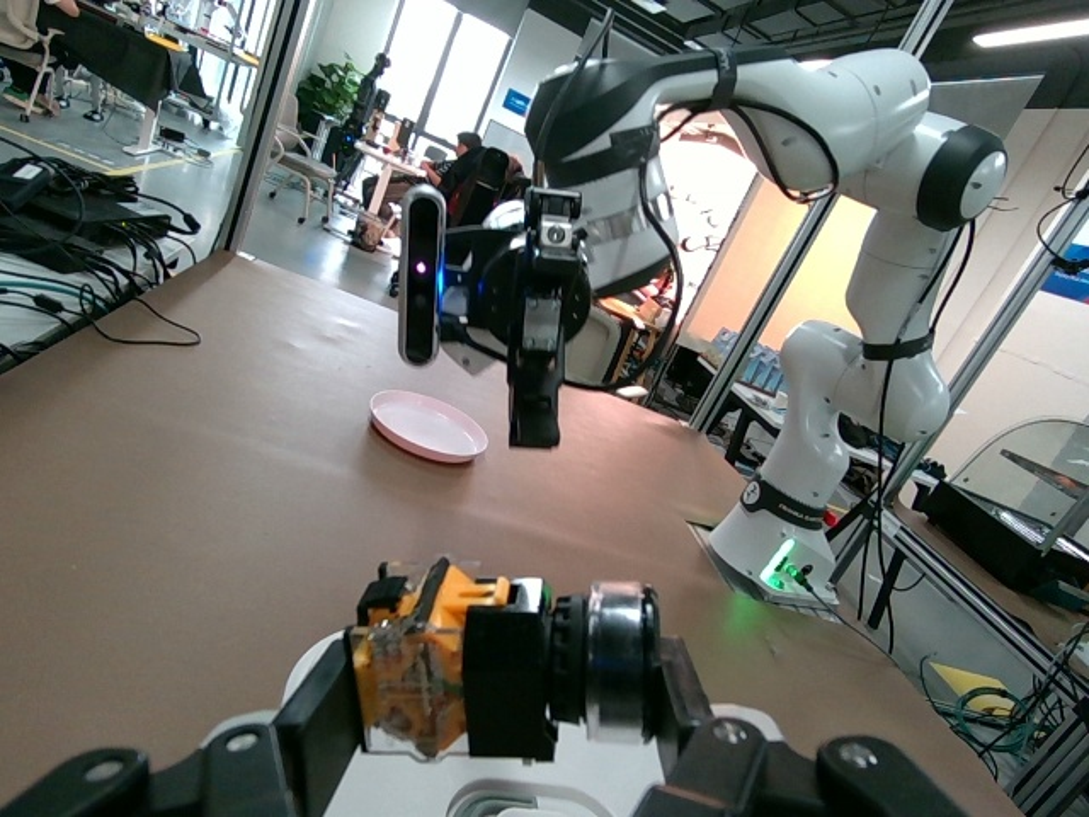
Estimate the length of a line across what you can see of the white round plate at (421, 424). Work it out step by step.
Real size ≈ 17.5 cm
Opposite edges: (372, 408), (485, 446)
Size in the image = √((485 − 372)² + (446 − 408)²) = 119 px
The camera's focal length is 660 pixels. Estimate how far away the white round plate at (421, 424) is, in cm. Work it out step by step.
Distance from the camera = focal length × real size / size in the image = 660 × 17.5 / 119 = 97.1 cm
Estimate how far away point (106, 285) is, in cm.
98.2
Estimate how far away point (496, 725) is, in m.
0.140
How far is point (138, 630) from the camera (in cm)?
48.4
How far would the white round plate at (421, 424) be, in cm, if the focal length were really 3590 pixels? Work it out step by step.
Distance from the camera = focal length × real size / size in the image = 3590 × 17.5 / 119 = 527.9 cm
